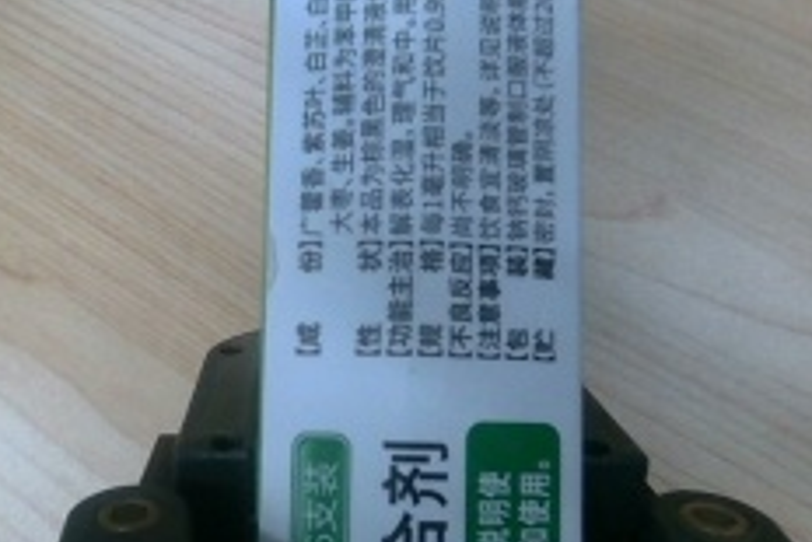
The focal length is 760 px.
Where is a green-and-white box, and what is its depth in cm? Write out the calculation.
Position in the image: (425, 288)
Edge pixels: (259, 357), (578, 363)
Size in the image = sqrt((578 - 259)^2 + (363 - 357)^2) = 319 px
True size ≈ 3.0 cm
Depth = focal length * true size / size in the image = 760 * 3.0 / 319 = 7.1 cm
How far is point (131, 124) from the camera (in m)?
0.190
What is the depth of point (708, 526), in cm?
7.2
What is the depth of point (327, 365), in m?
0.072
